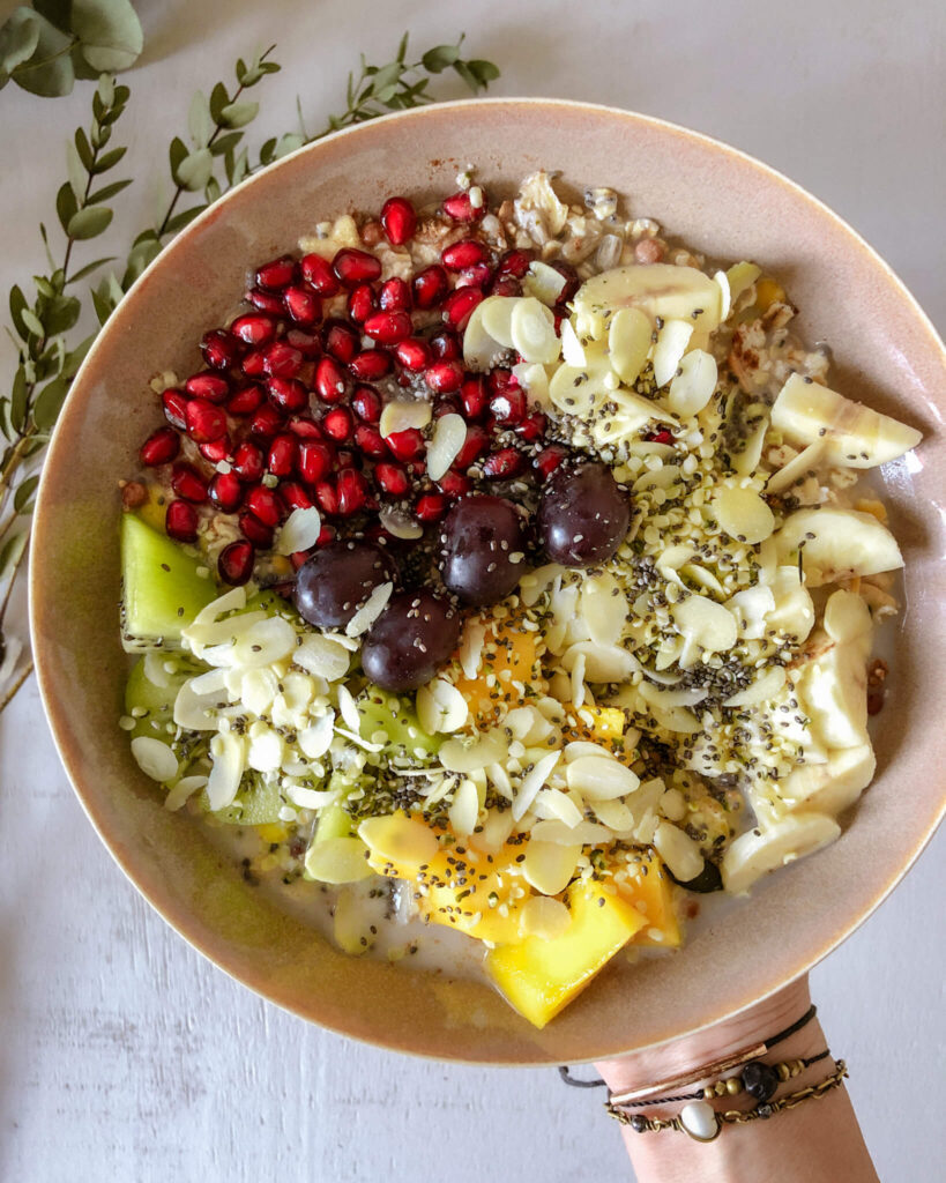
distance from the mango chunk located at (564,954) to the banana slice located at (840,425) is roughly 12.5 centimetres
The distance between the lens and the dark grape located at (483,549) is 29.0 centimetres.
The distance from the camera to pixel (143,529) is 29.7 centimetres.
In this image, the depth of pixel (896,516) is roughly 31.2 centimetres.
